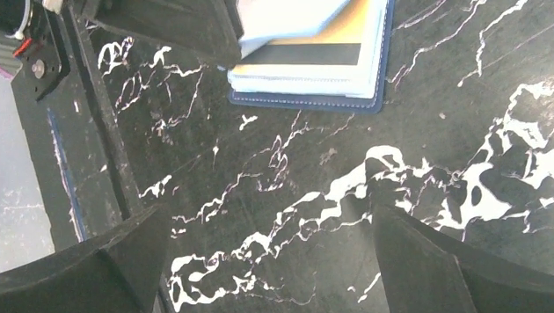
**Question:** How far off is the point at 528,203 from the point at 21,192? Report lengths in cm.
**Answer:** 49.8 cm

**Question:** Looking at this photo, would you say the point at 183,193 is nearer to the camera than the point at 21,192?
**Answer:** yes

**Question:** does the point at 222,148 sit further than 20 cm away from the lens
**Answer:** yes

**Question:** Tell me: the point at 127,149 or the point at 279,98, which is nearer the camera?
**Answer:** the point at 279,98

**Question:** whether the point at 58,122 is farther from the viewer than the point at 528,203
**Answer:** yes

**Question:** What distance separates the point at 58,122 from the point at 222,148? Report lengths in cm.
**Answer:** 23.1 cm

